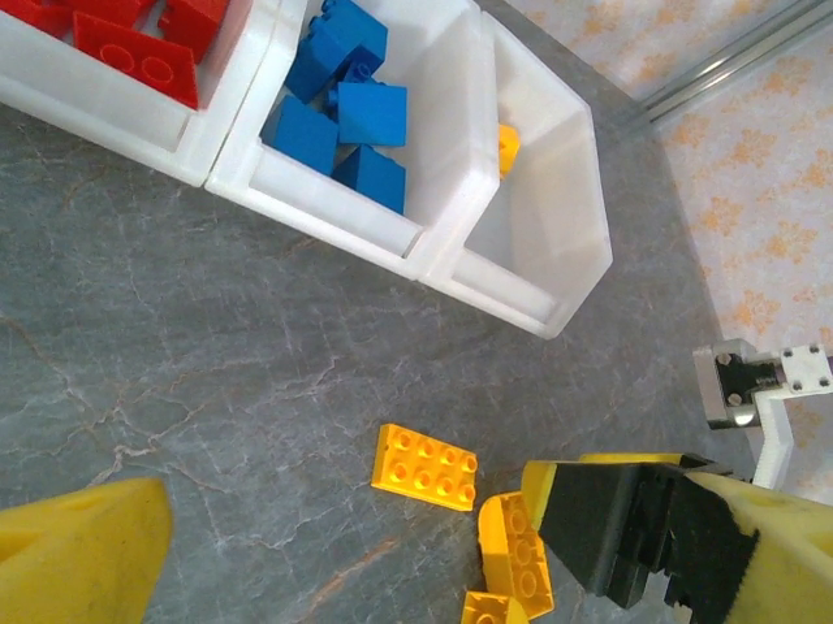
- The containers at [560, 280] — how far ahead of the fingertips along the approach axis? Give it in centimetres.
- The gripper's remaining advance to be level with the containers at [560, 280] is 26.0 centimetres.
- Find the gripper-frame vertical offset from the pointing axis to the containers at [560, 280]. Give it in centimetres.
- The gripper's vertical error to the containers at [560, 280], expressed in its own frame, is 6.1 centimetres down.
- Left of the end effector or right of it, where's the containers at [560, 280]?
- Relative to my fingers, the containers at [560, 280] is on my right.
